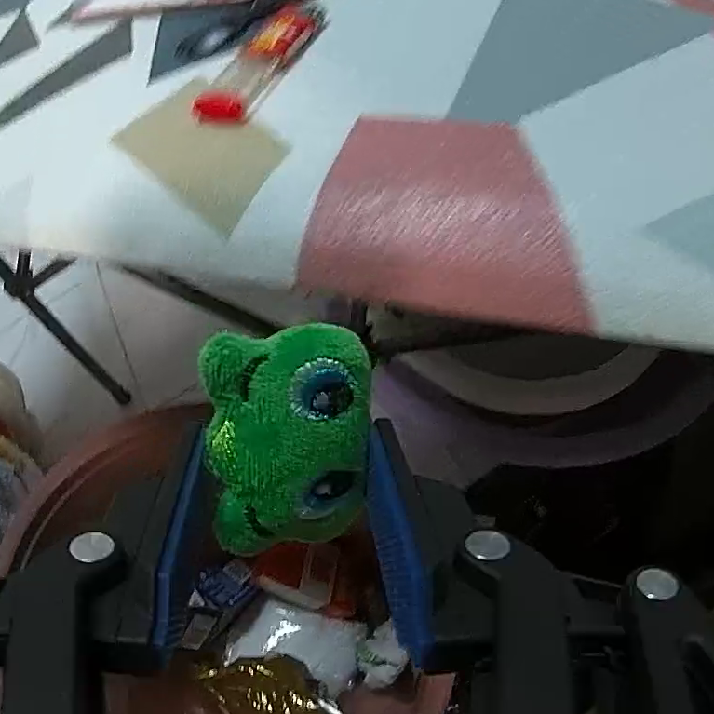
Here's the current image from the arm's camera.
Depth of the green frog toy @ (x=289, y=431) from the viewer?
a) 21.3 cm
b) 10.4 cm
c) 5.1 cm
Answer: b
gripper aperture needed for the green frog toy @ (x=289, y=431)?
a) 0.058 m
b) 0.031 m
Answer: b
